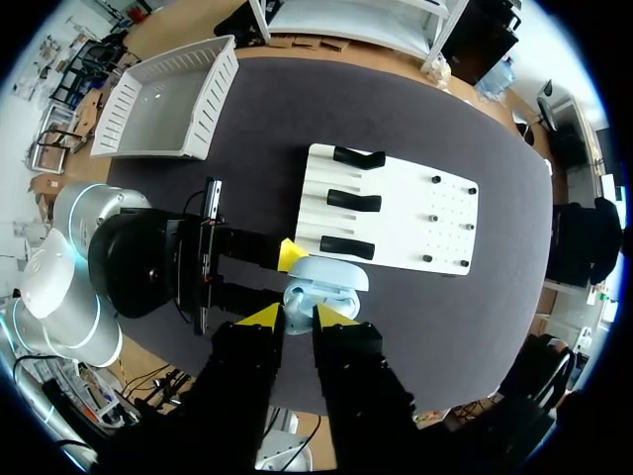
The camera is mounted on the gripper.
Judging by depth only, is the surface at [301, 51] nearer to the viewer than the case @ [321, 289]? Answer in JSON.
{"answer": false}
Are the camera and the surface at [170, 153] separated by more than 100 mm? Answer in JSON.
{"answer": true}
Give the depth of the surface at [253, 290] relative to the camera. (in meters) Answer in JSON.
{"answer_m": 0.156}
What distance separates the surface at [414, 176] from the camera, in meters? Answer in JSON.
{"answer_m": 0.274}
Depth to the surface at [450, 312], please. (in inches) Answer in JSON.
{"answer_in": 10.9}
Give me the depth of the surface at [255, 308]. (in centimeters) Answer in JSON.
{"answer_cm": 14.7}
